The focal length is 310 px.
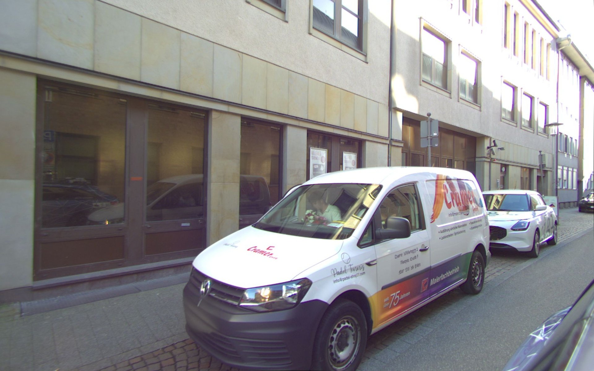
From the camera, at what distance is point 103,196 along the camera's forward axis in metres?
4.57

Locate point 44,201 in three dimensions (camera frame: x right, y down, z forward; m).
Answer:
(-3.27, 0.25, 4.03)

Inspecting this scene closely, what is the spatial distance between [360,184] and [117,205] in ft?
13.0

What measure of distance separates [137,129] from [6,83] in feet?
5.04

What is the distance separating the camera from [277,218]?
3971 mm

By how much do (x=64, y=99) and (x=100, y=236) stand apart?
1.87 m

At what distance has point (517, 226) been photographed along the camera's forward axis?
6.68 meters

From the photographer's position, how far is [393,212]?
12.4ft

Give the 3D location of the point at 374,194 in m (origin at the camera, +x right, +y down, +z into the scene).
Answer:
(0.85, 0.12, 3.21)

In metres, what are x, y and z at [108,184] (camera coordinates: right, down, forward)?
(-2.79, 0.03, 4.64)

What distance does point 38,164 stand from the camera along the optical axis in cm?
395

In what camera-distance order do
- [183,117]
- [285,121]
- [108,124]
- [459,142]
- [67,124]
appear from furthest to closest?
[459,142] > [285,121] > [183,117] > [108,124] > [67,124]

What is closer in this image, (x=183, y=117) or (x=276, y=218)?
(x=276, y=218)

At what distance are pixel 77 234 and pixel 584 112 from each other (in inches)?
1511

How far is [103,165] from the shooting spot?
445 centimetres

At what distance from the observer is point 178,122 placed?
5.19 metres

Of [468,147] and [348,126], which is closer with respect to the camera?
[348,126]

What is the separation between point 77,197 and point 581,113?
38.1 metres

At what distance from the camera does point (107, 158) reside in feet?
14.8

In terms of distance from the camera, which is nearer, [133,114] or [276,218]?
[276,218]

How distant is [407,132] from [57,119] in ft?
33.0

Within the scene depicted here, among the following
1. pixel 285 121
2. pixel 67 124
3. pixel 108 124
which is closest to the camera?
pixel 67 124

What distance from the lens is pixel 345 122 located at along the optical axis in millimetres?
8069
